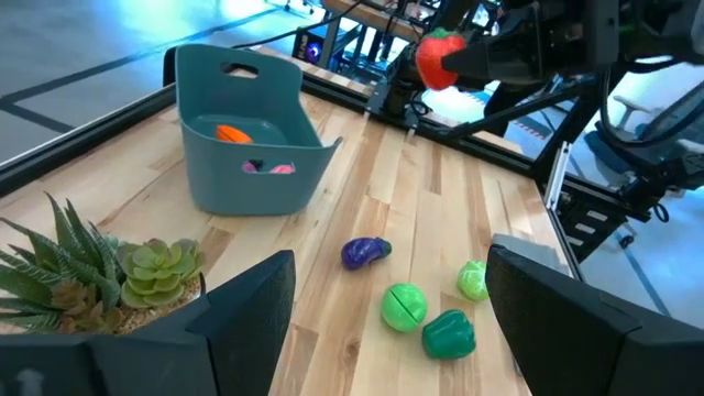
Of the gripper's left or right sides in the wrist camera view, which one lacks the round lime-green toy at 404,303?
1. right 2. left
2. left

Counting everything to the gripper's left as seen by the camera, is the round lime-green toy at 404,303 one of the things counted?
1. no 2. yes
1. no

